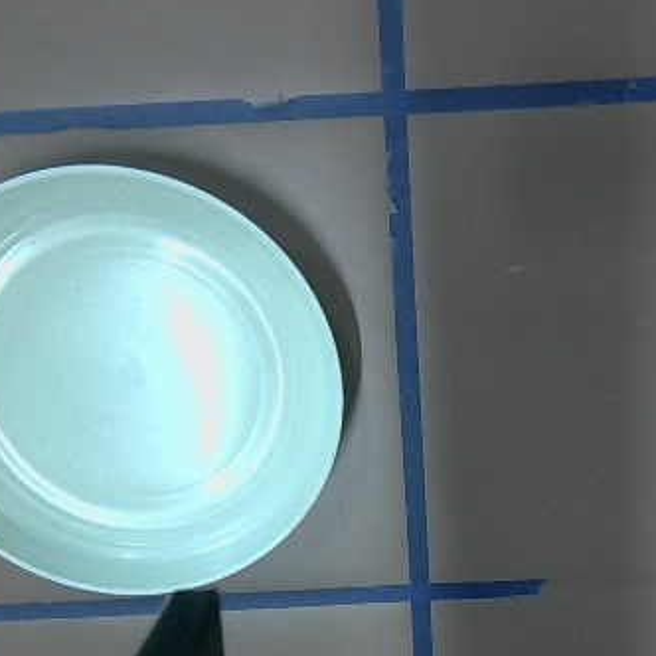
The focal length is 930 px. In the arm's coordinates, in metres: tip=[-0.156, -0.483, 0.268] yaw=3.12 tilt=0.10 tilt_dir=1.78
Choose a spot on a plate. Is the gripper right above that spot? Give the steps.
Plate: pixel (119, 398)
Spot straight below the gripper: (454, 293)
Offset right in the picture ≈ -0.153 m
Offset up in the picture ≈ -0.044 m
Picture right, in the arm's axes = (cos(yaw), sin(yaw)) = (cos(3.12), sin(3.12)) = (-1.000, 0.022)
Picture up, in the arm's axes = (-sin(yaw), cos(yaw)) = (-0.022, -1.000)
Move = offset right × picture right + offset up × picture up = -0.153 × (-1.000, 0.022) + (-0.044) × (-0.022, -1.000) = (0.154, 0.041) m
New position = tip + move = (-0.156, -0.483) + (0.154, 0.041) = (-0.002, -0.442) m
Distance to move = √(0.154² + 0.041²) = 0.159 m
Lined up (within 0.02 m)? 0.159 ≥ 0.02, so no
